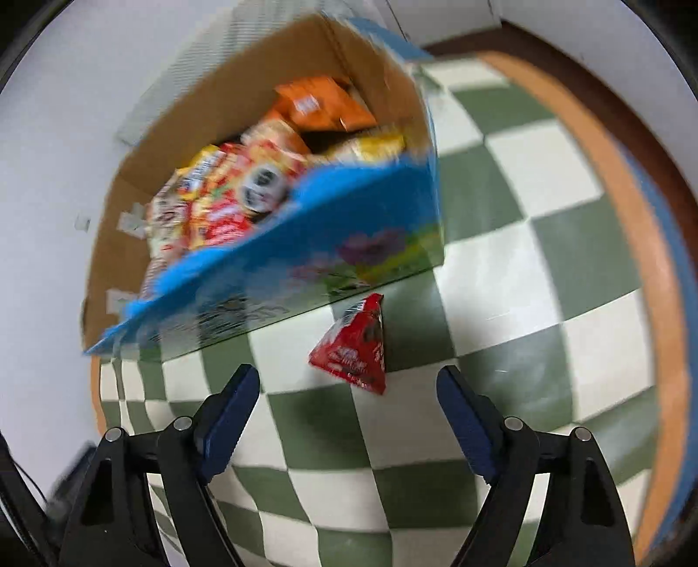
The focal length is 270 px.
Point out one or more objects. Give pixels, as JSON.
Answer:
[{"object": "red packet", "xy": [354, 349]}]

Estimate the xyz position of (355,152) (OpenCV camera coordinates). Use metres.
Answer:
(0.006, -0.091, 0.159)

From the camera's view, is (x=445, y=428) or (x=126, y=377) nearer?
(x=445, y=428)

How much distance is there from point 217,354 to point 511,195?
0.30 metres

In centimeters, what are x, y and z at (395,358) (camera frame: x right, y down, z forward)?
(3.5, 4.5, 18.5)

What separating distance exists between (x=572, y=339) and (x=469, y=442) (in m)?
0.13

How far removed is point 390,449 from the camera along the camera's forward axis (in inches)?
6.90

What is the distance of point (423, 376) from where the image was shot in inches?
6.91

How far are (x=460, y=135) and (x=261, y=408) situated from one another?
29.5 cm

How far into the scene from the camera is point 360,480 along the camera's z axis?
0.589 ft

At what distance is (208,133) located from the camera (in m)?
0.27

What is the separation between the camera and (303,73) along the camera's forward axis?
0.23 meters

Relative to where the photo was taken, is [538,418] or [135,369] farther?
[135,369]

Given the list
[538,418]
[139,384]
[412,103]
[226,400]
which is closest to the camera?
[226,400]

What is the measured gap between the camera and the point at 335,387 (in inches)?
7.73

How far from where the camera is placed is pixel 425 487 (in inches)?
6.34

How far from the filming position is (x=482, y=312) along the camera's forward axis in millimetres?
167

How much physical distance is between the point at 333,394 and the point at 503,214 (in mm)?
185
